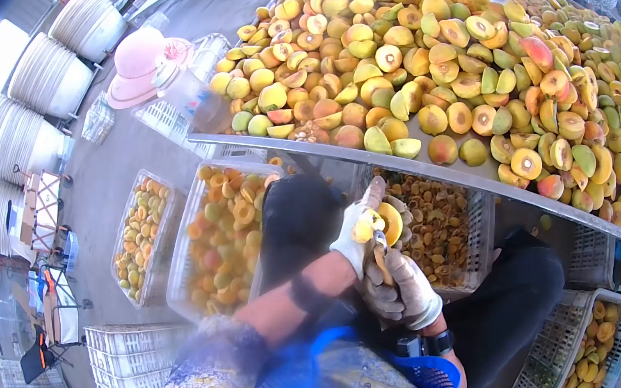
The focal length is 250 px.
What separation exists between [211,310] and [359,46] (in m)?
0.79

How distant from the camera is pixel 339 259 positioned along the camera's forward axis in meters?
0.32

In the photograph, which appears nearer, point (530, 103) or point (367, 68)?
point (530, 103)

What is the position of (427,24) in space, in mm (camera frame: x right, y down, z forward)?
(226, -357, 390)

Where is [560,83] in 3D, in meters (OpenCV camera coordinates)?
(0.415, -0.209, 0.234)

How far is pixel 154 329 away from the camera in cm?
61.2

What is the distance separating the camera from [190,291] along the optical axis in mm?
719

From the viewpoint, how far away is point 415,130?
48.1 cm

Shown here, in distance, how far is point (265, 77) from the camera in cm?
55.9

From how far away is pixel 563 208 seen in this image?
0.881 ft

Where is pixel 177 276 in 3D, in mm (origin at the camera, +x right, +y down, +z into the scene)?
(-453, 261, 728)

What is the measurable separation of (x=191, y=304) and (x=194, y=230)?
0.24 m

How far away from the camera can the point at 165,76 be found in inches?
16.77

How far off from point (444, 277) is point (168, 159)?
1.48 m

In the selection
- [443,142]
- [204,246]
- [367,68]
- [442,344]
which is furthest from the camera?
[204,246]

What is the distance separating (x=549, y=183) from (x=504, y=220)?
1.595ft

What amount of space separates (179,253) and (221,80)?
0.55 metres

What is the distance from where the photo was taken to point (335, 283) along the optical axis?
31.9 cm

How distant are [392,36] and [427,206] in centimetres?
47.8

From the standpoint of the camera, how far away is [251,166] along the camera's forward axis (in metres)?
0.72

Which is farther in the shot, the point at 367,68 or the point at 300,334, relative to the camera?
the point at 367,68

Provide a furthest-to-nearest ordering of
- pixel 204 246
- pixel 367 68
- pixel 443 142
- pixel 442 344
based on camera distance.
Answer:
pixel 204 246 → pixel 367 68 → pixel 443 142 → pixel 442 344

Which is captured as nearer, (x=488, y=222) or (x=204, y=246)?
(x=488, y=222)
